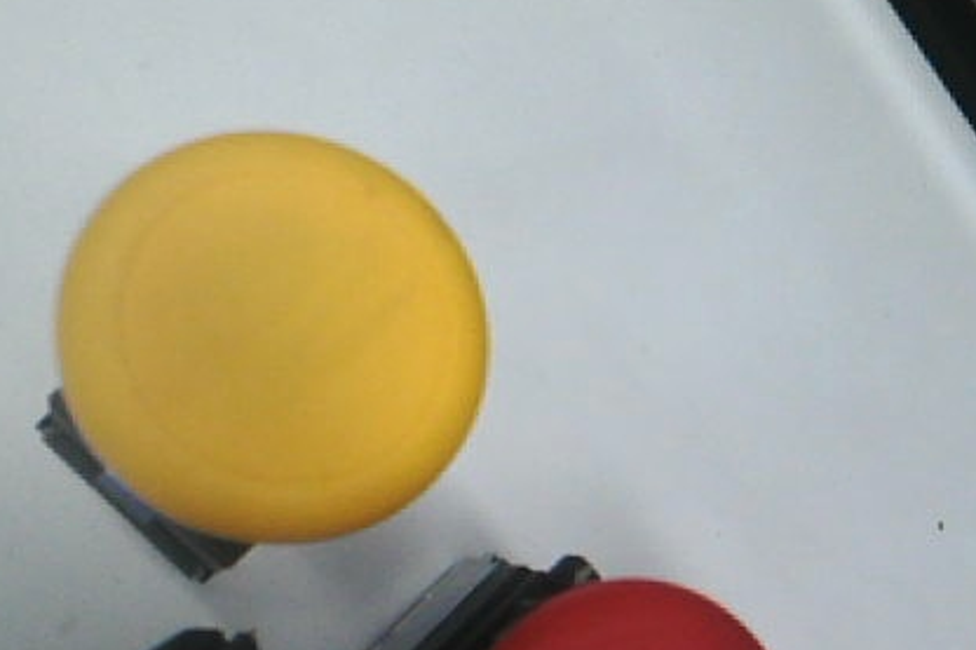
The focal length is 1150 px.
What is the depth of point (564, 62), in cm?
20.5
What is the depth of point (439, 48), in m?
0.195
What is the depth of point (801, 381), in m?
0.218
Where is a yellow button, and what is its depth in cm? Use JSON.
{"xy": [275, 313], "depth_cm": 10.5}
